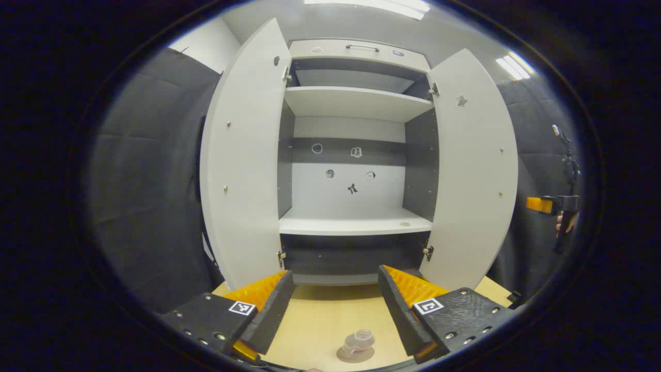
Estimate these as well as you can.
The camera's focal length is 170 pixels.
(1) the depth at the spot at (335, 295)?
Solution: Approx. 52.7 centimeters
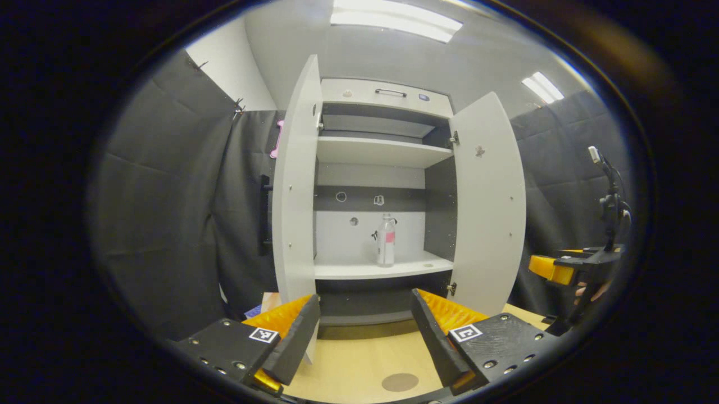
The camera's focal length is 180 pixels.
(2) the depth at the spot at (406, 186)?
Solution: Approx. 84.3 centimeters
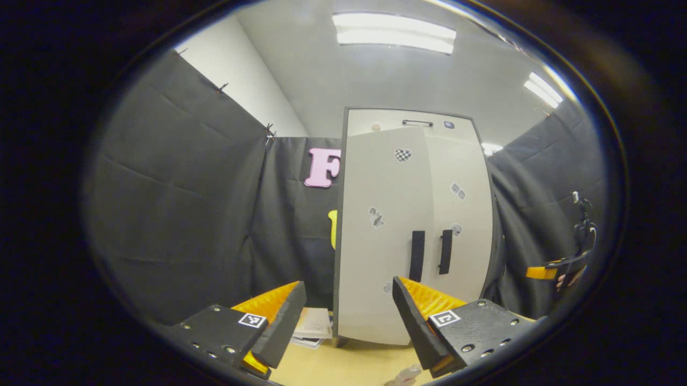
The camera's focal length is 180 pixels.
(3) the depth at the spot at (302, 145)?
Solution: Approx. 126.5 centimeters
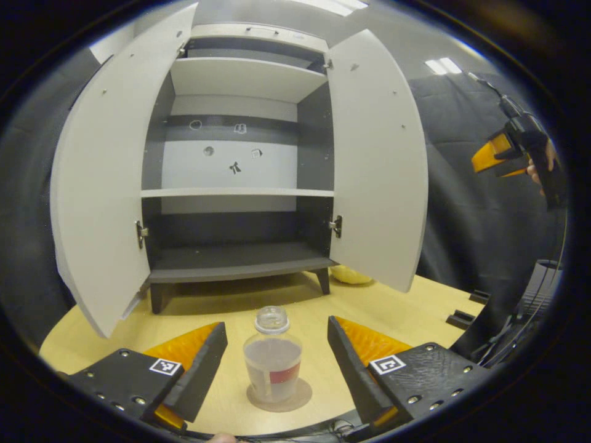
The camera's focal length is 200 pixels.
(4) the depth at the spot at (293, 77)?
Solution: Approx. 51.0 centimeters
